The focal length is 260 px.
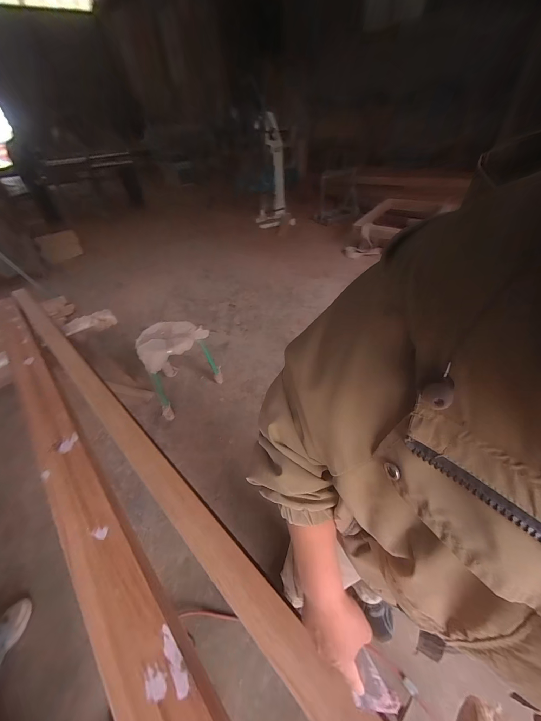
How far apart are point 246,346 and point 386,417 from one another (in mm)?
1893

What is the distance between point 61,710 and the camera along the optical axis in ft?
2.697

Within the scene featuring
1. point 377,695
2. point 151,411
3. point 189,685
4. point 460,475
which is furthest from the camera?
point 151,411

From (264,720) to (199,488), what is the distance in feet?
2.306

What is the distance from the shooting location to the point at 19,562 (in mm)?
1056

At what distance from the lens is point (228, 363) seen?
6.275 ft

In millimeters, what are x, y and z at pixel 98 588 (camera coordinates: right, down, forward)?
(-313, 413, 476)

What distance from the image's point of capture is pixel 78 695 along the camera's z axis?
845 millimetres

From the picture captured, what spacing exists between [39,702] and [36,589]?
31.9 cm

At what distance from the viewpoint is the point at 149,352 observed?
135.5 cm

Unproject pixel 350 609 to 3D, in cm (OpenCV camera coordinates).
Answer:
(9.1, 28.4, 29.9)

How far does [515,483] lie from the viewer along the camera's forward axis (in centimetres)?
12.7

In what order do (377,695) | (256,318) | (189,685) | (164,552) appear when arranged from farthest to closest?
(256,318)
(164,552)
(189,685)
(377,695)

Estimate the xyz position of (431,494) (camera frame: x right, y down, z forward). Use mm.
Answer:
(90, 75, 147)

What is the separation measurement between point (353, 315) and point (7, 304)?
1822mm

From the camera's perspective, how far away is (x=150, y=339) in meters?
1.410

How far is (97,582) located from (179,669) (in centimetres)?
21.2

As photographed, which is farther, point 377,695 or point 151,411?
point 151,411

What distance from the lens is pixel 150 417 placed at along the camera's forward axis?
4.963 feet

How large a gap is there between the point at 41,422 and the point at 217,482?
0.744 meters

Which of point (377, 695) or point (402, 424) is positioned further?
point (377, 695)

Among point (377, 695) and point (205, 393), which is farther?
point (205, 393)

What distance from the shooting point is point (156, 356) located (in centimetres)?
131.4
